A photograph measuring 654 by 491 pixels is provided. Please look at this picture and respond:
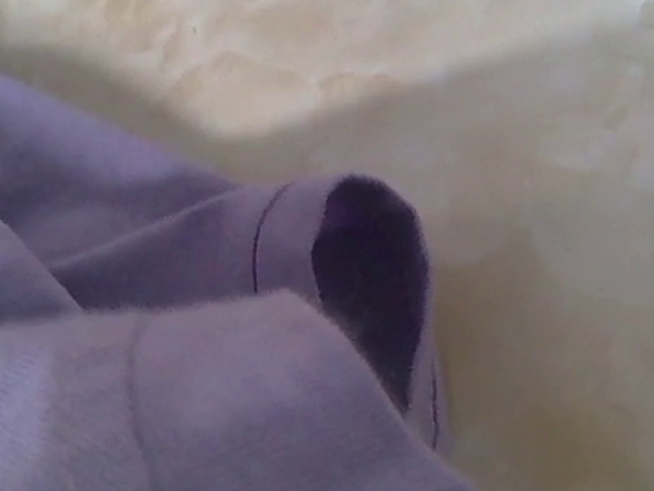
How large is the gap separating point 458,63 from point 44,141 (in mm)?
97

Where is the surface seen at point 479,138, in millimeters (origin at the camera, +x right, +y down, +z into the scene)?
(33, -23, 158)

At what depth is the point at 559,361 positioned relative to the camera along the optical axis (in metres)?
0.145

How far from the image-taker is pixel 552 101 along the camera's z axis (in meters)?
0.154

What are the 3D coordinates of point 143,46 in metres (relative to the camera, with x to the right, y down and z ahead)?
(-0.049, -0.053, 0.192)

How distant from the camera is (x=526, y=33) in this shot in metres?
0.158

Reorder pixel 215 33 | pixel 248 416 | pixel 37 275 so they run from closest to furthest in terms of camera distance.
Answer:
pixel 248 416 → pixel 37 275 → pixel 215 33

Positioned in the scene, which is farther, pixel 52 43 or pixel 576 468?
pixel 52 43

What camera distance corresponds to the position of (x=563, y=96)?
0.503 ft

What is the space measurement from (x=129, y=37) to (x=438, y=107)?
88 millimetres

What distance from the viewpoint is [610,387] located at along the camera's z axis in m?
0.141

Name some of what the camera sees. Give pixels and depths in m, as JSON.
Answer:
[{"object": "sleeve", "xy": [363, 261], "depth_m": 0.146}]

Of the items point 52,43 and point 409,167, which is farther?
point 52,43

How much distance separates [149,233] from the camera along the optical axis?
0.151m

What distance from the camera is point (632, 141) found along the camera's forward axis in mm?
147

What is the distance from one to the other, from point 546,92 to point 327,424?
104mm

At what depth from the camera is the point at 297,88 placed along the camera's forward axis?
175 millimetres
